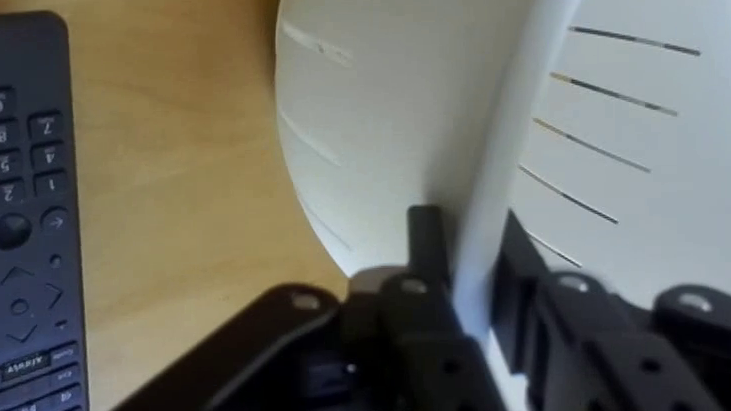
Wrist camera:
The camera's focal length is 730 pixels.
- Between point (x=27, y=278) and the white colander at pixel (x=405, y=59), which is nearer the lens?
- The white colander at pixel (x=405, y=59)
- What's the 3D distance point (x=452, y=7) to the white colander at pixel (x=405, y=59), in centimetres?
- Approx. 1.9cm
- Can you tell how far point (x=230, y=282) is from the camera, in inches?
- Approx. 12.8in
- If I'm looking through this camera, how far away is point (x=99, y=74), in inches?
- Approx. 9.9in
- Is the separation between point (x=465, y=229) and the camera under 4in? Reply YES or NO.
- NO
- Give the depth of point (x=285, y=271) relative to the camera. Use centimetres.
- Approx. 34.5cm
